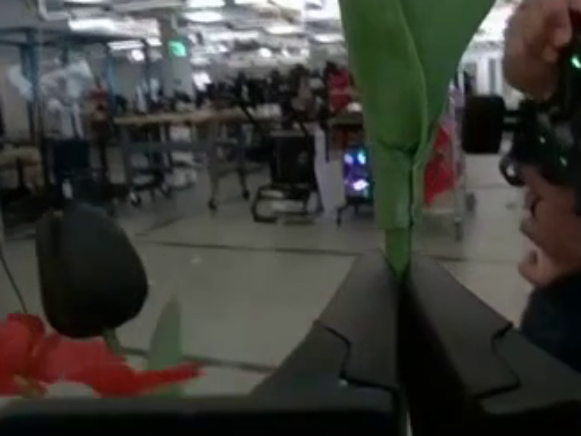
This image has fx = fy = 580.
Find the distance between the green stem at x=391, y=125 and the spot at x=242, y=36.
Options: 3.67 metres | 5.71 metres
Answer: 5.71 metres
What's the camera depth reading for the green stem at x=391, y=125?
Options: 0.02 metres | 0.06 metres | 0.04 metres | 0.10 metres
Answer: 0.10 metres
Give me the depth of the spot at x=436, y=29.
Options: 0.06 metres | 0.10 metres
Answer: 0.10 metres
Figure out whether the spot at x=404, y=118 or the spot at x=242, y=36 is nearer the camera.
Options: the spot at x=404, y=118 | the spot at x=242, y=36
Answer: the spot at x=404, y=118
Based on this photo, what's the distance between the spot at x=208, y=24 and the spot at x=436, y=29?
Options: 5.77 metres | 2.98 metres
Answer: 5.77 metres
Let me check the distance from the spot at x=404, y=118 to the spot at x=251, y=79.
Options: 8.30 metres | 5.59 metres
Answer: 5.59 metres
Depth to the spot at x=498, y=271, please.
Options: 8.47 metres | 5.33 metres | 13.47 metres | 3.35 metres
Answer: 3.35 metres
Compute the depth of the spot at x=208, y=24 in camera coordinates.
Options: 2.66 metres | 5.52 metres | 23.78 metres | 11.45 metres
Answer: 5.52 metres
